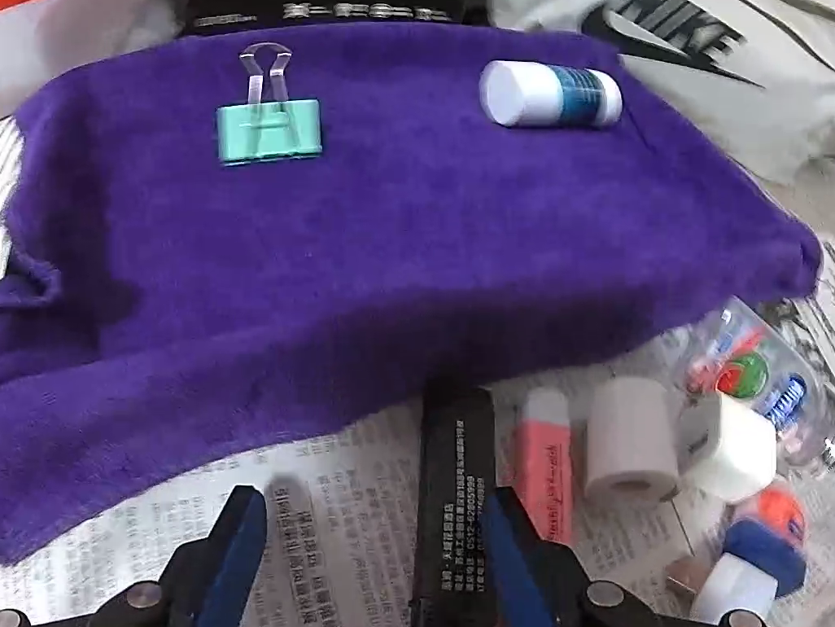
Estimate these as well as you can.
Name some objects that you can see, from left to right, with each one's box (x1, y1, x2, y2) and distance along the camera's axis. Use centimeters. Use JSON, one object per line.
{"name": "teal binder clip", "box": [217, 42, 321, 165], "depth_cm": 19.6}
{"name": "pink tube", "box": [514, 388, 573, 546], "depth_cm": 13.2}
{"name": "white tape roll", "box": [585, 376, 679, 510], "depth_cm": 12.2}
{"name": "white cube", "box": [677, 391, 777, 503], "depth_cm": 12.6}

